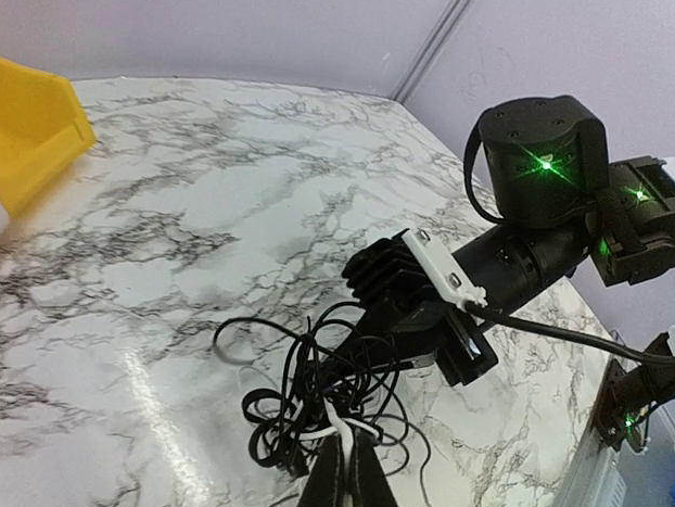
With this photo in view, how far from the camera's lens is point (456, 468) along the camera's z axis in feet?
0.84

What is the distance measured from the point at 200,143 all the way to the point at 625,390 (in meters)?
0.66

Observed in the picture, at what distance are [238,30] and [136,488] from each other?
58.7cm

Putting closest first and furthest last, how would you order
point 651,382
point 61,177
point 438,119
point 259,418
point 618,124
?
point 259,418, point 61,177, point 651,382, point 618,124, point 438,119

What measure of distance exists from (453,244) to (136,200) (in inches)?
15.17

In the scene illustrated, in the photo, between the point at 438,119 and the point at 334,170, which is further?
the point at 438,119

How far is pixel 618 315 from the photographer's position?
0.58m

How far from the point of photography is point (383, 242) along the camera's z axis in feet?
0.47

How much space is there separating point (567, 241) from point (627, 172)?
7.8cm

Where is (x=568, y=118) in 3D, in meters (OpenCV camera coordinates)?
(0.123, -0.073, 0.160)

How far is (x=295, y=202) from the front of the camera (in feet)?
1.28

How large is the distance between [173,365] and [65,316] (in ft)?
0.28

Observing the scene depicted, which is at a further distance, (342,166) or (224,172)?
(342,166)

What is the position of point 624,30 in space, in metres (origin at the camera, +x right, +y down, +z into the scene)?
(0.535, -0.422, 0.451)

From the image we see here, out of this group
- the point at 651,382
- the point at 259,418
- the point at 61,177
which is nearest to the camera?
the point at 259,418

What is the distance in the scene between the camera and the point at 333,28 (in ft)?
1.93

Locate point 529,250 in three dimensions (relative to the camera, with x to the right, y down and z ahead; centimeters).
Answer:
(11.8, -0.2, 20.5)

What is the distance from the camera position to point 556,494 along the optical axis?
0.886 feet

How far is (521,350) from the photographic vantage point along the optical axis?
396 mm

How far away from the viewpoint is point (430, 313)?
142 millimetres

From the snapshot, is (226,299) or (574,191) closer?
(574,191)

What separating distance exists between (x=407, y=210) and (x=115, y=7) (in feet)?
1.60

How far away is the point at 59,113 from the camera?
9.94 inches
